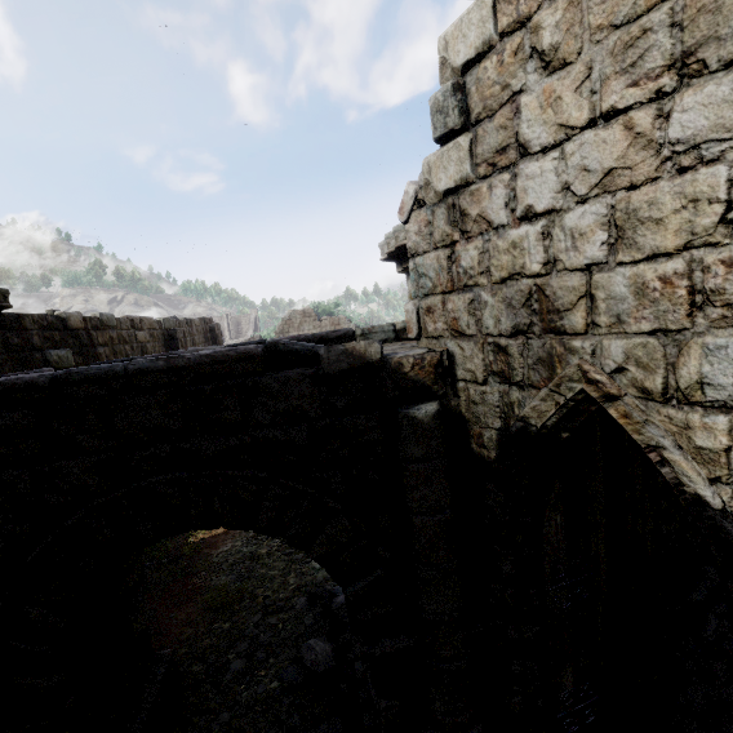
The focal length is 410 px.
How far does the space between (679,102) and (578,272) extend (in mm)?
954

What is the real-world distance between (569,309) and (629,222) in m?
0.61

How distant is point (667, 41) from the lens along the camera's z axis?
7.17 ft

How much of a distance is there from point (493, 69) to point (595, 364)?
2.25 metres

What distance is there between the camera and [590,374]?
274cm

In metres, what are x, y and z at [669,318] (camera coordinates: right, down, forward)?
(1.68, -0.26, 2.36)

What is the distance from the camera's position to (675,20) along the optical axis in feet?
7.04

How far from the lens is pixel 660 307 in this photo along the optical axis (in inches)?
94.2

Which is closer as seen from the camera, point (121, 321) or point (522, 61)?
point (522, 61)

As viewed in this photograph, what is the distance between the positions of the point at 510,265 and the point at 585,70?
1215 millimetres

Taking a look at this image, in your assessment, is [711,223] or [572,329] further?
[572,329]

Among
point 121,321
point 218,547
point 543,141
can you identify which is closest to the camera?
point 543,141

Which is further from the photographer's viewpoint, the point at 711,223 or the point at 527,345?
the point at 527,345

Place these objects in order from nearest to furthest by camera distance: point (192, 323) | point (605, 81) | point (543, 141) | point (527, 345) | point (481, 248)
point (605, 81), point (543, 141), point (527, 345), point (481, 248), point (192, 323)

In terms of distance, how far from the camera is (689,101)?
2143 mm

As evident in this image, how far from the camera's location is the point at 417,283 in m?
4.29

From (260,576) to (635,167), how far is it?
9.73m

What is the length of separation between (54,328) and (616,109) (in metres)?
10.3

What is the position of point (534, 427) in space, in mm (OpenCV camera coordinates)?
(1320, 488, 3274)

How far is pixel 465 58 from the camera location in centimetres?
324

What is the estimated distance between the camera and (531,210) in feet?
9.89

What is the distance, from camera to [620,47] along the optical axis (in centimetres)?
237

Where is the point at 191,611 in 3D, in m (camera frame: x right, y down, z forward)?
(-3.55, 4.97, 8.12)
